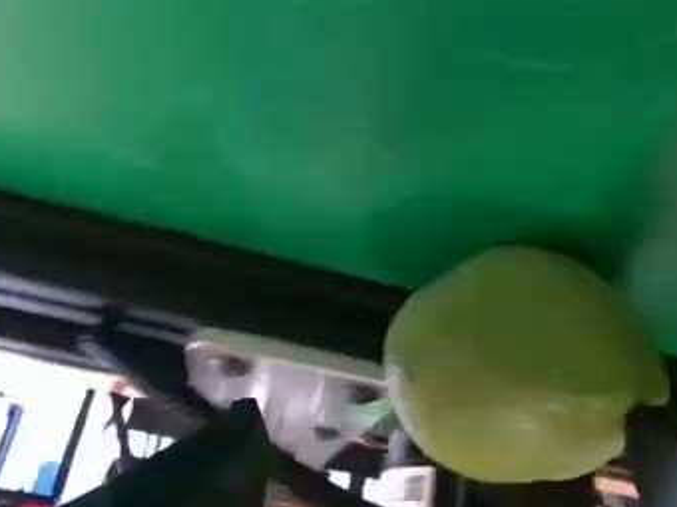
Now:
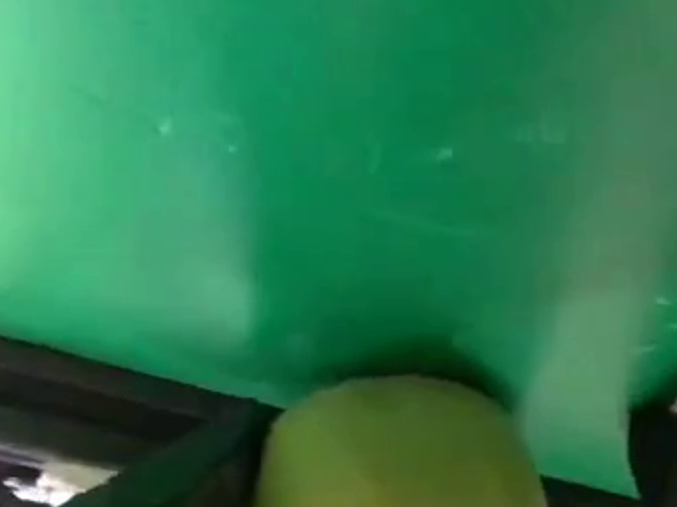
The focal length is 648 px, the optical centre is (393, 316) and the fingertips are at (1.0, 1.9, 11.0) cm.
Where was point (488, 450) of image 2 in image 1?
[576, 286]
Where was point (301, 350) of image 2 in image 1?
[427, 225]
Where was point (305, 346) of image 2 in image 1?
[431, 221]
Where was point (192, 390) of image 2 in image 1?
[332, 275]
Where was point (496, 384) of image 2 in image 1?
[593, 247]
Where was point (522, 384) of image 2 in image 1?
[629, 249]
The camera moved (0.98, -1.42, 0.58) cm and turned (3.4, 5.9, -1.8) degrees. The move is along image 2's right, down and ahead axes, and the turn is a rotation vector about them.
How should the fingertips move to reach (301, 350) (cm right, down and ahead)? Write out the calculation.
Match in image 1: (427, 225)
Lens distortion: small
Corrected for the turn = (427, 225) rotated by (-3.4, -5.9, 1.8) degrees = (362, 264)
Disparity in y = 264 - 350 = -86 px
Pixels from centre = 264 - 316 = -52 px
Depth = (focal length * move down - pixels from centre * move ahead) / disparity = (648 * (-1.42) - (-52) * 0.58) / (-86) = (-920.16 - (-30.16)) / (-86) = -890 / (-86) = 10.3 cm
Right of the camera = (x - centre x) * depth / focal length = (301 - 393) * 10.3 / 648 = -1.5 cm
Down from the camera = (y - centre y) * depth / focal length = (350 - 316) * 10.3 / 648 = 0.5 cm
From the fingertips = (right, down, depth) - fingertips = (-1.5, 0.5, 10.3) - (1.0, 1.9, 11.0) = (-2.5, -1.4, -0.7) cm
Between the fingers? maybe
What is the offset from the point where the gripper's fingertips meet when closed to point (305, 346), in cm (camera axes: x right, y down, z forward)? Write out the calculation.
Match in image 1: (431, 221)
Lens distortion: small
Corrected for the turn = (431, 221) rotated by (-3.4, -5.9, 1.8) degrees = (367, 260)
Disparity in y = 260 - 346 = -86 px
Pixels from centre = 260 - 316 = -56 px
Depth = (focal length * move down - pixels from centre * move ahead) / disparity = (648 * (-1.42) - (-56) * 0.58) / (-86) = (-920.16 - (-32.48)) / (-86) = -887.68 / (-86) = 10.3 cm
Right of the camera = (x - centre x) * depth / focal length = (305 - 393) * 10.3 / 648 = -1.4 cm
Down from the camera = (y - centre y) * depth / focal length = (346 - 316) * 10.3 / 648 = 0.5 cm
From the fingertips = (right, down, depth) - fingertips = (-1.4, 0.5, 10.3) - (1.0, 1.9, 11.0) = (-2.4, -1.4, -0.7) cm
Between the fingers? maybe
